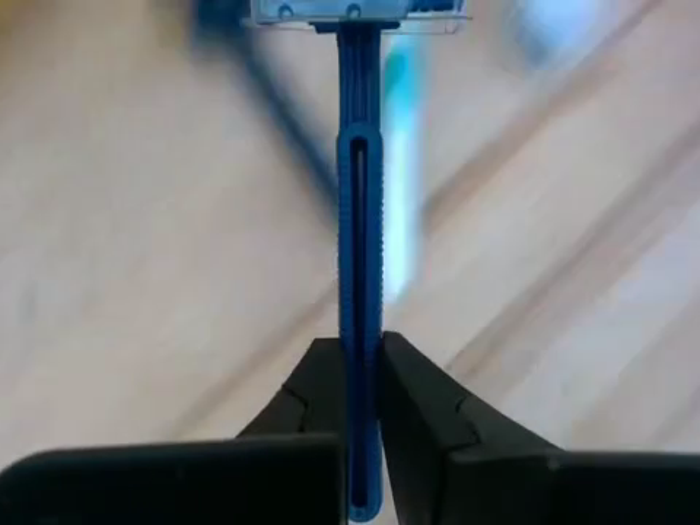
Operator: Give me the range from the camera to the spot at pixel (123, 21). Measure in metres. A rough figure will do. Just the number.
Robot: 0.17
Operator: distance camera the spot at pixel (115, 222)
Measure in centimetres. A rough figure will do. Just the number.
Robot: 16
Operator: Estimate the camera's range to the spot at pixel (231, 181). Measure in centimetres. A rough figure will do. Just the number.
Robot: 17
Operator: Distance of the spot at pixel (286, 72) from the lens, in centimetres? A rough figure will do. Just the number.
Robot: 17
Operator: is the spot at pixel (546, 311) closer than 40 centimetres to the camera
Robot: Yes.
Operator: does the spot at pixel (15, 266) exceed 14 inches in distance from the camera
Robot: No.
